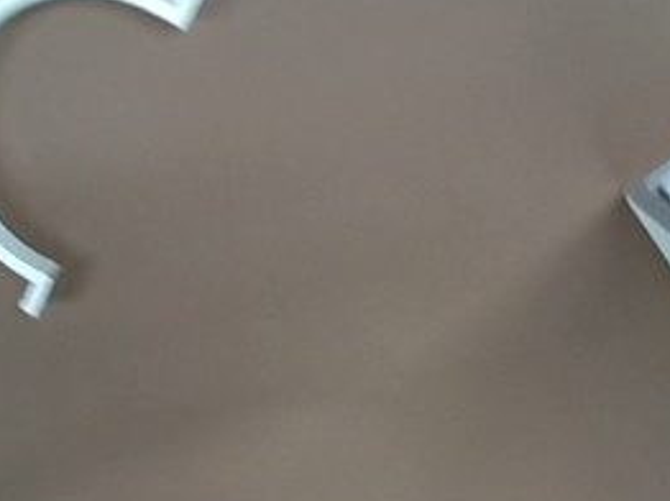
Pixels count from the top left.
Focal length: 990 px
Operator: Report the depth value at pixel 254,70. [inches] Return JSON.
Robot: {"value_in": 20.4}
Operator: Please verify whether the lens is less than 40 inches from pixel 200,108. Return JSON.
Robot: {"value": true}
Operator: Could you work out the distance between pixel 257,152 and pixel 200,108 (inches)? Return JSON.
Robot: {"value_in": 1.4}
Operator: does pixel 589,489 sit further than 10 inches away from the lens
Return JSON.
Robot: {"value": true}
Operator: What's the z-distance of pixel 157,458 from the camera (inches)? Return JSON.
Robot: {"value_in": 22.9}
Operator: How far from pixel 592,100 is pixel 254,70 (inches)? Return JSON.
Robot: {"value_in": 7.0}
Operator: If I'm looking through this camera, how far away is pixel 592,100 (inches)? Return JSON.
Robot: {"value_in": 21.0}
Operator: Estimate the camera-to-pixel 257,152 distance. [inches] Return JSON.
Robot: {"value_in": 20.9}
